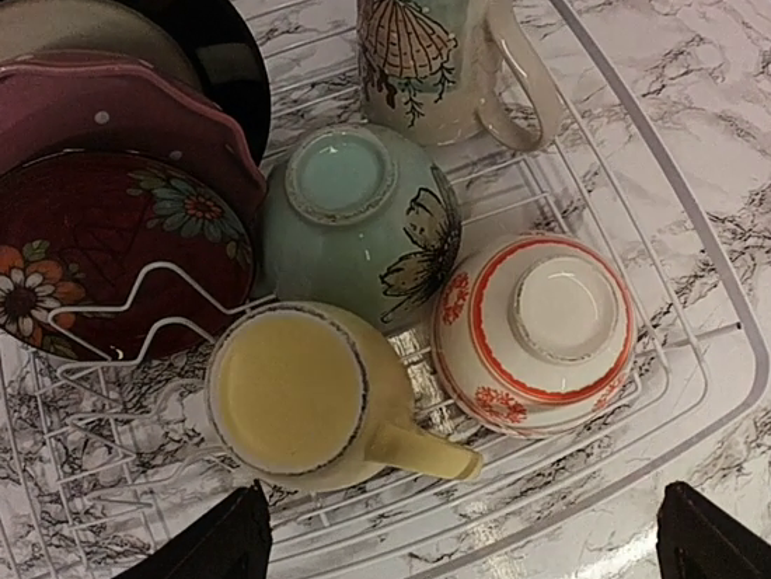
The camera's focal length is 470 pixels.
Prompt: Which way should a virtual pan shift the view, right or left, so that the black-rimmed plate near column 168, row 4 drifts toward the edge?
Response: right

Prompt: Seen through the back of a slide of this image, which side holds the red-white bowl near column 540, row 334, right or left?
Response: left

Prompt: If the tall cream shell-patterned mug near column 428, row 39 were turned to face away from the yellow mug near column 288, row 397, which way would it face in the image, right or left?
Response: right

